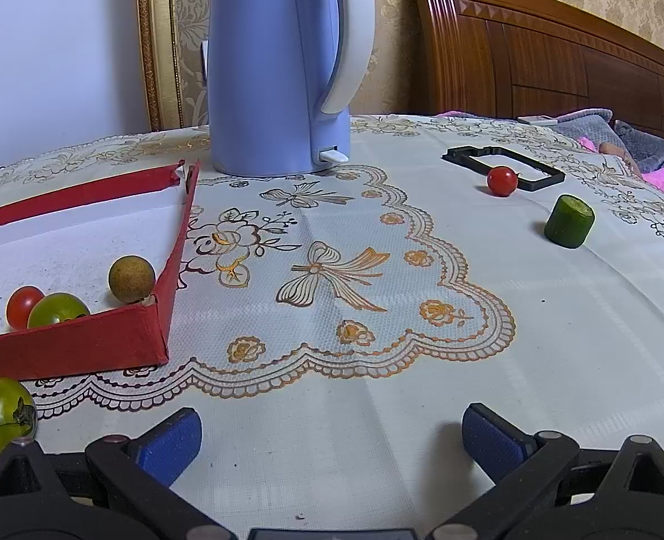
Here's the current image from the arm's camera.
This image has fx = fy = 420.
Operator: What is the direct line distance between pixel (274, 229) and pixel (628, 116)? Answer in cm. Number only.
Robot: 154.8
Operator: How far off is pixel (640, 248) from whoever took this picture? Answer in cm. Number only.
Robot: 27.8
Operator: What's the camera depth reading for pixel (360, 212)? Answer in cm. Number only.
Robot: 31.1
Operator: What depth would a depth sensor at the camera report for pixel (628, 116)? Answer in cm. Number only.
Robot: 119.2
Operator: Now determine: pixel (595, 473) or pixel (274, 229), which is farther from the camera?
Robot: pixel (274, 229)
